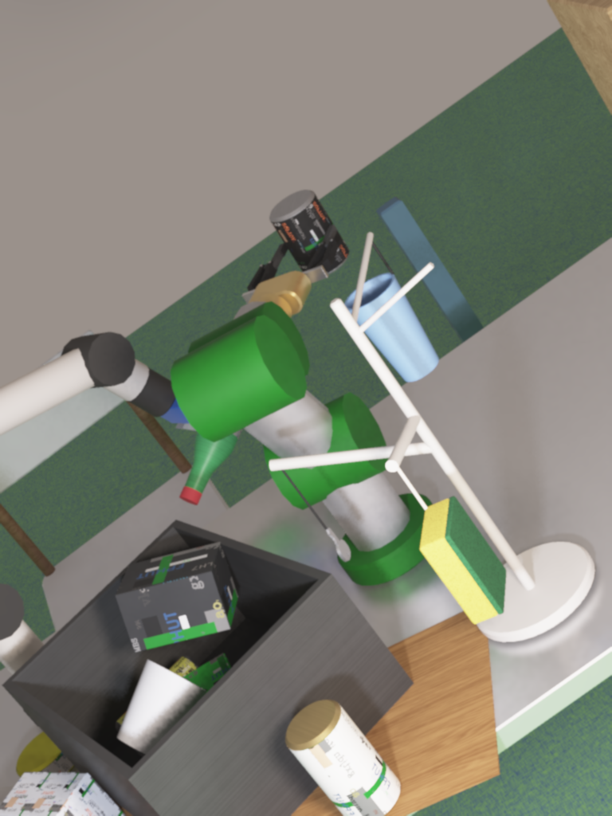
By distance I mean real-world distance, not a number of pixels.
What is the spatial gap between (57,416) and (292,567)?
1.74 m

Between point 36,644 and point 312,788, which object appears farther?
point 36,644

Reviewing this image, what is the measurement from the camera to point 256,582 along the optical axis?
1865 millimetres

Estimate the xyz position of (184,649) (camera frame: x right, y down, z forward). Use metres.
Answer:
(-0.157, 0.313, 2.004)

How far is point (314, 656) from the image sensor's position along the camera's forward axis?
1.65m

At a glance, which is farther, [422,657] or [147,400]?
[147,400]

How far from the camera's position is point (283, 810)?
1643 millimetres

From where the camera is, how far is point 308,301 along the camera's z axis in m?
5.32

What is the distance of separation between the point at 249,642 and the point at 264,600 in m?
0.11

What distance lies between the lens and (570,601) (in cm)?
164.4

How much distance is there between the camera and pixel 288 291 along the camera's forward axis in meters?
2.05

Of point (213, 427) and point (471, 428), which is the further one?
point (471, 428)

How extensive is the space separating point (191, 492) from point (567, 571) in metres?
0.76

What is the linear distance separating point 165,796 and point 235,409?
431mm

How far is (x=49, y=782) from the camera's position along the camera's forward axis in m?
1.83

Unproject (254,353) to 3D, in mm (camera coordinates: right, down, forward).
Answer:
(-57, -60, 1711)

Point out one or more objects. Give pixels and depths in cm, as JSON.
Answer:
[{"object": "cup", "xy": [395, 328], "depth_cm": 171.7}]

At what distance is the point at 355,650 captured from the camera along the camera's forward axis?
65.77 inches
